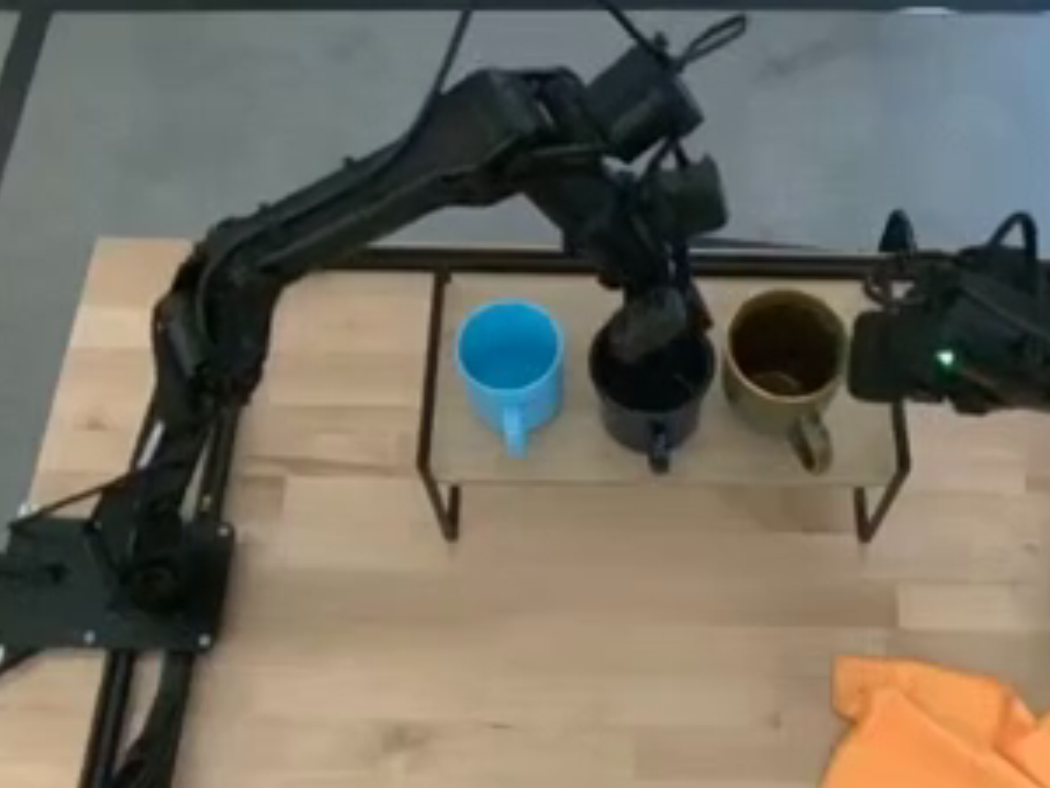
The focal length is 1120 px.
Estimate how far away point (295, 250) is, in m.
0.695
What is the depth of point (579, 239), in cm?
78.9
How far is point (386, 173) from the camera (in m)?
0.698
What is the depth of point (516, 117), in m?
0.686
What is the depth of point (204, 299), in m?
0.754
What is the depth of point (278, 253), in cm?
69.2
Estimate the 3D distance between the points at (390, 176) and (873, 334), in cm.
33.9
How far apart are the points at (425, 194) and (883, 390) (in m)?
0.337
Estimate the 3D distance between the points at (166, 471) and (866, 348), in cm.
52.5
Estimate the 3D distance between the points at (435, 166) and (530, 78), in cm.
9.8
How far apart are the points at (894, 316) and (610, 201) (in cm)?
21.3
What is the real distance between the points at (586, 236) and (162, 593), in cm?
49.4
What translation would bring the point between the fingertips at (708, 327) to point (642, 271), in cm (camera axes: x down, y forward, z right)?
-3.2, -7.8, -5.3
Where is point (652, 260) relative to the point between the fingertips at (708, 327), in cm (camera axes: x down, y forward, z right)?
-4.0, -8.0, -4.6
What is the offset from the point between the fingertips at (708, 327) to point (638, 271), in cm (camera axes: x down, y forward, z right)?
-3.2, -7.8, -5.6
